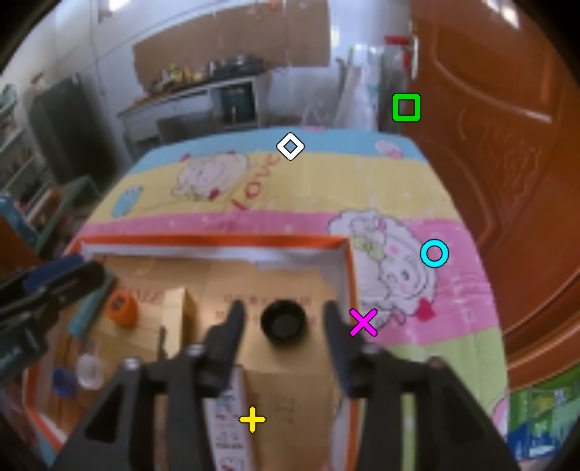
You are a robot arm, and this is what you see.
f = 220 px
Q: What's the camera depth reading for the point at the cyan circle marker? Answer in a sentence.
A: From the viewpoint of this photo, the point at the cyan circle marker is 0.176 m away.
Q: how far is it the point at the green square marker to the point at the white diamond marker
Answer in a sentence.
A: The point at the green square marker and the point at the white diamond marker are 0.716 m apart.
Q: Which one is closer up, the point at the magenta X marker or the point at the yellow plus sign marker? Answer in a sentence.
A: Between the point at the magenta X marker and the point at the yellow plus sign marker, the lens is nearest to the point at the yellow plus sign marker.
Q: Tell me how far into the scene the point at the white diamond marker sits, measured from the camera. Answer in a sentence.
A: The distance between the camera and the point at the white diamond marker comes out to 0.311 m.
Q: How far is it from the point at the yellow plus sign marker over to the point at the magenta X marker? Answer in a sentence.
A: The point at the magenta X marker lies at a distance from the point at the yellow plus sign marker of about 0.100 m.
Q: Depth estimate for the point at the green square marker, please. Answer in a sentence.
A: In camera coordinates, the point at the green square marker has a depth of 0.664 m.
